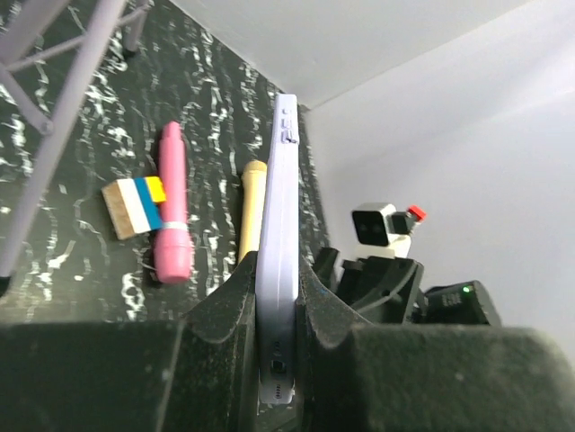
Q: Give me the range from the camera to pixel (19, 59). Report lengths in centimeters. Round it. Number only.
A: 32
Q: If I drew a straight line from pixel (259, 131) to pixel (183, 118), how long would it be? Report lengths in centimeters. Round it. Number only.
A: 22
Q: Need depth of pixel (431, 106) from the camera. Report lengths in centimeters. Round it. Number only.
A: 84
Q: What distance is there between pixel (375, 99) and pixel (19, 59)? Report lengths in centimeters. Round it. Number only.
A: 80
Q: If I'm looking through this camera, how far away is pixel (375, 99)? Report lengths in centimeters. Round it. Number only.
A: 93
